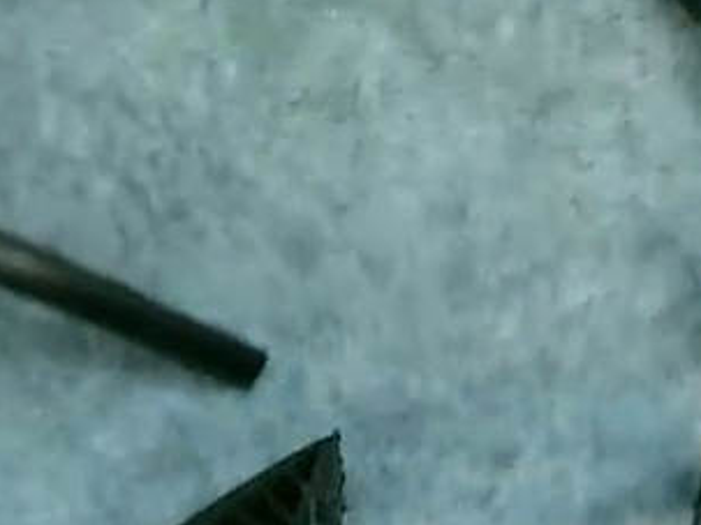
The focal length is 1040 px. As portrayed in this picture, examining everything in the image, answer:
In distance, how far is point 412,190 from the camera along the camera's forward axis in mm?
121

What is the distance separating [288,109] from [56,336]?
0.036 m

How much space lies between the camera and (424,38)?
0.121 m

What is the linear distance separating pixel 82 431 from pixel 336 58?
0.051 metres

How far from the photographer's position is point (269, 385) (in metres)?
0.119

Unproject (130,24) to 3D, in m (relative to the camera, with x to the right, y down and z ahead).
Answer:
(-0.024, -0.026, 0.119)

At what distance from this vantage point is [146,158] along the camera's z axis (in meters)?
0.119

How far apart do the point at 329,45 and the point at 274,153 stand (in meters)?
0.014

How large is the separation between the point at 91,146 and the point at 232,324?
0.025 m

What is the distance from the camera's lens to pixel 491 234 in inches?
4.77

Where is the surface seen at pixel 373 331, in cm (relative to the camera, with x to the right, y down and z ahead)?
(0.3, 0.8, 12.0)

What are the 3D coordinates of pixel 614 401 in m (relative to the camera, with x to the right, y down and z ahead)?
(0.031, 0.016, 0.122)

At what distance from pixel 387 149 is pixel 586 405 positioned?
0.125 ft

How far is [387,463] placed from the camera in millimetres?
120

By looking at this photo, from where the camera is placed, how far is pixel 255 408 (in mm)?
119

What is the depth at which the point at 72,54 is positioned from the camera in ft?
0.389

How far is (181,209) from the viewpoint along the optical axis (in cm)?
11.9
